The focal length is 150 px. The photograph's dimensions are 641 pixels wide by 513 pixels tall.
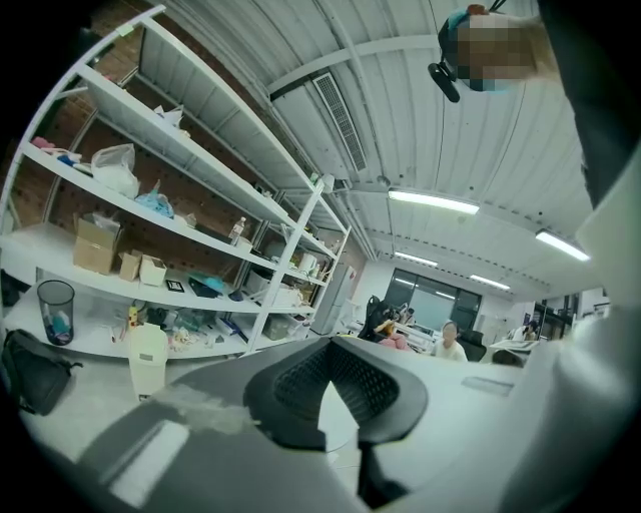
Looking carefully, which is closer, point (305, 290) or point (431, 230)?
point (305, 290)

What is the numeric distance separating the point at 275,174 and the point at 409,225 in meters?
2.922

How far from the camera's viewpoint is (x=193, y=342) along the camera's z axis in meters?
0.835

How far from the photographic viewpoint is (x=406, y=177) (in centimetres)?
190.7

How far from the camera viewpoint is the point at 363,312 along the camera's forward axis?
5.176m

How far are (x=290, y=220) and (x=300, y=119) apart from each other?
118.9cm

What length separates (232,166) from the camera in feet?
4.008

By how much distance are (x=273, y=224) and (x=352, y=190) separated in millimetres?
1475

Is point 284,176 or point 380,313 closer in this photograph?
point 284,176

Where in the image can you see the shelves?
(291, 262)

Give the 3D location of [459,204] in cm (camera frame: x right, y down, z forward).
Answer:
(159.2, -65.1, 138.0)

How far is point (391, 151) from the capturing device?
1.615 meters

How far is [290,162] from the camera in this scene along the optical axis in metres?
1.082

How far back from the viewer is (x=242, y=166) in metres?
1.296

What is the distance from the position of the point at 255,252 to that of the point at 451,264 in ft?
16.708

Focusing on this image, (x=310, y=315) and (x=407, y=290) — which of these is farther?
(x=407, y=290)

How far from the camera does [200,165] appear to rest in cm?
73.7

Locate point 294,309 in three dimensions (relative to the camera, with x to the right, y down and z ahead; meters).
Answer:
(-0.343, 0.573, 1.687)
